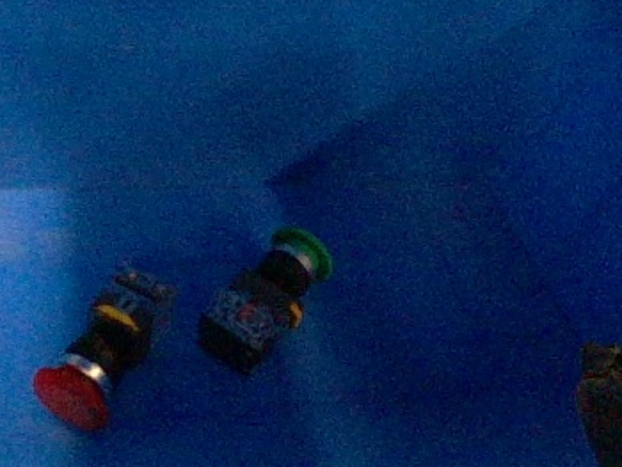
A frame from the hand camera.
Query: Euclidean distance, fingertips → the red button at (96,356)? Use mm. A rough figure will do. Just the number.
Result: 232
Query: How far in the gripper's pointing direction does the blue bin at (89,75) lie beyond the fingertips? Use mm. A rough figure will do. Just the number.
Result: 284
Query: How far apart sideways are the gripper tips and the blue bin at (89,75), and in what direction? Use mm. A rough figure will do. Just the number. Positive means left.
Result: 79
